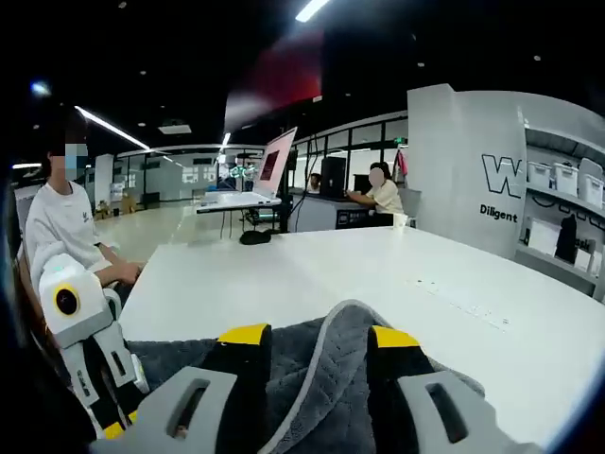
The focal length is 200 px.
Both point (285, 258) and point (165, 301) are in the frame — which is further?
point (285, 258)

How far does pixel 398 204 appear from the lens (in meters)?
2.163

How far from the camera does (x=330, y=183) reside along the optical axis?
2842 mm

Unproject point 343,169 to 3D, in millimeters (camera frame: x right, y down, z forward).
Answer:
(441, -977, 2767)

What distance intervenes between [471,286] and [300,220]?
8.531 feet

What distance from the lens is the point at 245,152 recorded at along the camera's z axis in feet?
16.922

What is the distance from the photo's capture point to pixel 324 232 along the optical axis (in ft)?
2.626

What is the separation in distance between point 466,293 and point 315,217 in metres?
2.313

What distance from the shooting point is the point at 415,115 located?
2.174m

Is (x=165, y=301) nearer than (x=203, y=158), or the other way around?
(x=165, y=301)

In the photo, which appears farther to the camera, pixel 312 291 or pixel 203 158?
pixel 203 158

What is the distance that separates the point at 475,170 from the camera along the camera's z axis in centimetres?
175.9

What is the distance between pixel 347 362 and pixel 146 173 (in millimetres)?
6508

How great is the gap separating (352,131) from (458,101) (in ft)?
9.109

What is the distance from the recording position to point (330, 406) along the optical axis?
0.127 metres

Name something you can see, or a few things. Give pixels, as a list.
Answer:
- towel (326,377)

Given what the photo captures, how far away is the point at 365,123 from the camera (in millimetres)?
3738

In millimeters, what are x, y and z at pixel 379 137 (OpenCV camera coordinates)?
(1356, -2037, 3573)
